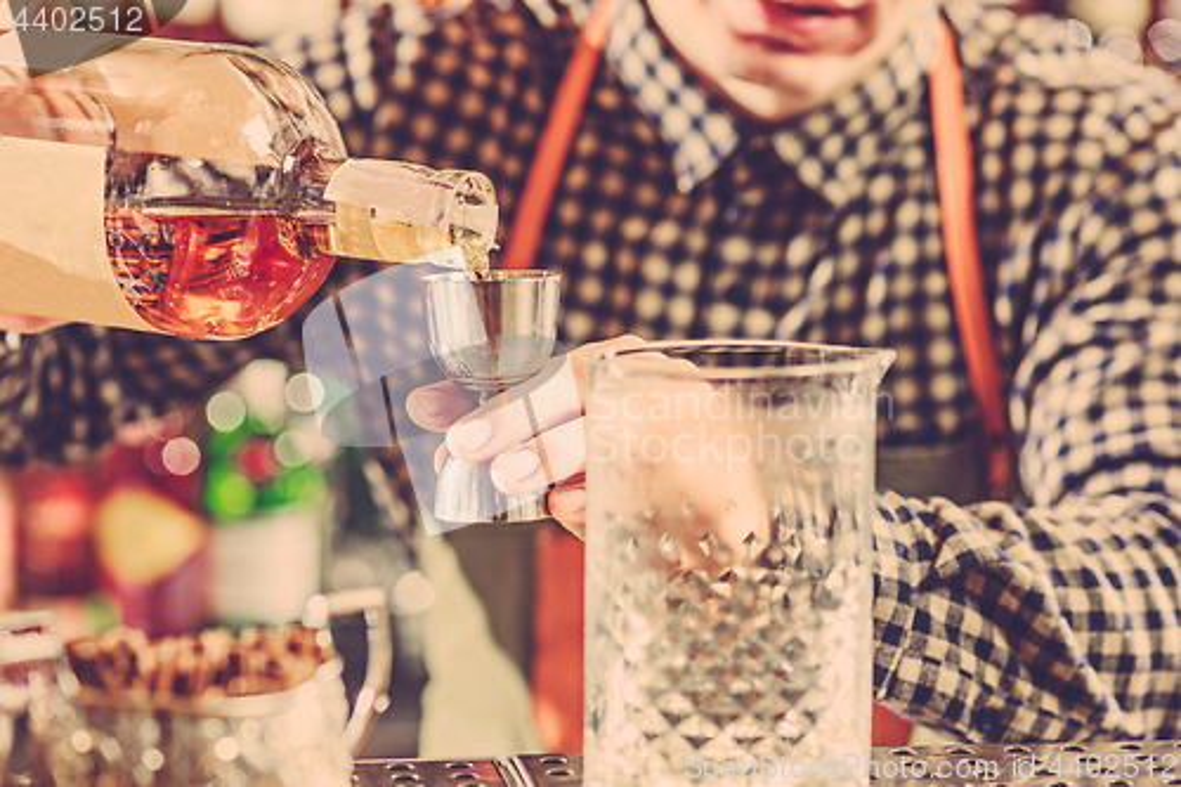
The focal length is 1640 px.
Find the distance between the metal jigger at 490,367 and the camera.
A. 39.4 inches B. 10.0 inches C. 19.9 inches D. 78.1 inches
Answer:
C
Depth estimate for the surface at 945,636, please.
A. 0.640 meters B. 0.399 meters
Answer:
A
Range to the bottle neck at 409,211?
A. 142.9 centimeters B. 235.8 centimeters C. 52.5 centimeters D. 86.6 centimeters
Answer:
C
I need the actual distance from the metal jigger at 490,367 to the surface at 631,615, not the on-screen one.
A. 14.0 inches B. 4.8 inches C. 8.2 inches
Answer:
B
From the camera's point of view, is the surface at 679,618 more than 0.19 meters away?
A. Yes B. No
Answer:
A
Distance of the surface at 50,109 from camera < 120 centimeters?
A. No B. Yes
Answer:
B
